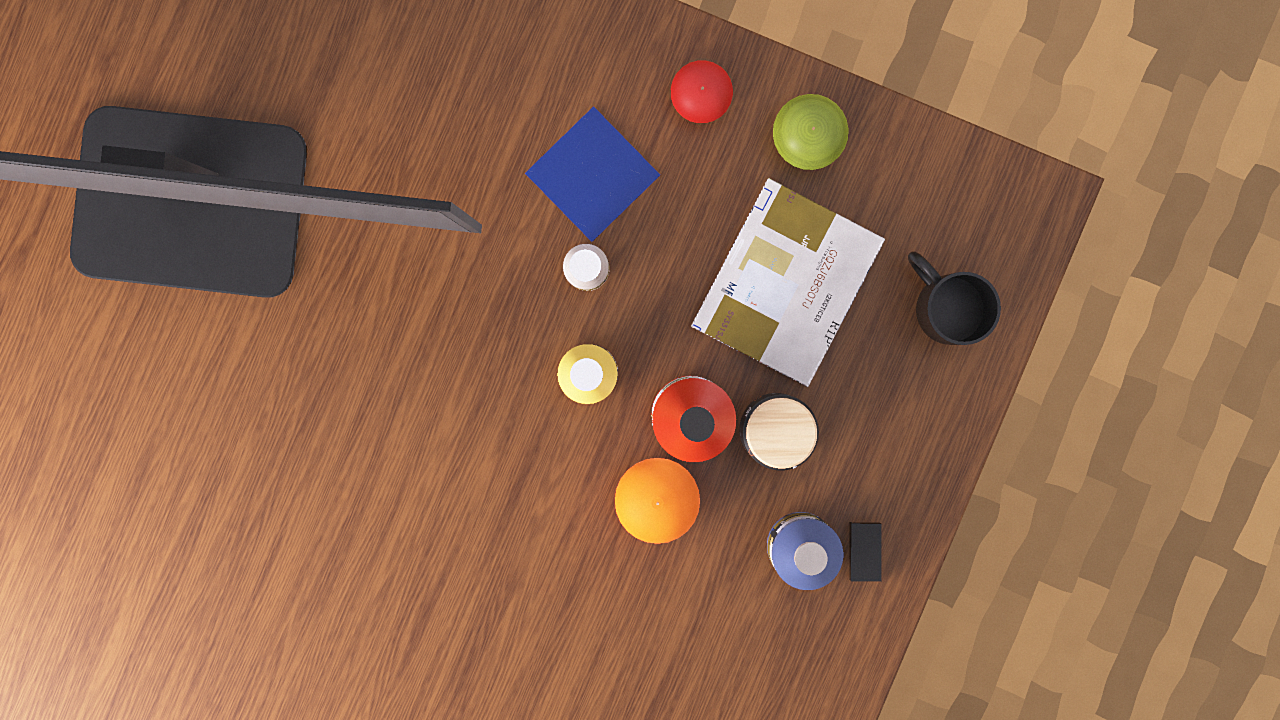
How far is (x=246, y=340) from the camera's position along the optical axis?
240.2 cm

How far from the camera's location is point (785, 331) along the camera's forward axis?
237.6cm

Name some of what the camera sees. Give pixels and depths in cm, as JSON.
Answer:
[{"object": "bottle", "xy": [693, 418], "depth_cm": 210.2}]

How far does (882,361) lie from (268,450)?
2.003 feet

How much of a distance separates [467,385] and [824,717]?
48.0cm

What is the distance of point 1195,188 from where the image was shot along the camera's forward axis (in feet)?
10.26

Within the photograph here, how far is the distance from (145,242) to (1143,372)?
135.4 centimetres

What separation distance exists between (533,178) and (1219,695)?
50.17 inches

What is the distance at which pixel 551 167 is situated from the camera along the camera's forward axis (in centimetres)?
239.9

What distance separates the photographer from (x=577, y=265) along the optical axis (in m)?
2.30

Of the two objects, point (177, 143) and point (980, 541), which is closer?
point (177, 143)

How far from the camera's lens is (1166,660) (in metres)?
3.13

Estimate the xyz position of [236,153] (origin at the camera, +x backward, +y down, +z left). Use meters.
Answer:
(-2.391, -0.202, 0.395)

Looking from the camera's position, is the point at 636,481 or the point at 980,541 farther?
the point at 980,541

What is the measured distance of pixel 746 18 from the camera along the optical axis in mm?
3124

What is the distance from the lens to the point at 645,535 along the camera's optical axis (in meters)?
2.34

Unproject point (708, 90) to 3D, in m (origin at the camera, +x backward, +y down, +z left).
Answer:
(-2.345, -0.259, -0.066)

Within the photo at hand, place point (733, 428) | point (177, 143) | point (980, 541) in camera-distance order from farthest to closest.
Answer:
1. point (980, 541)
2. point (177, 143)
3. point (733, 428)
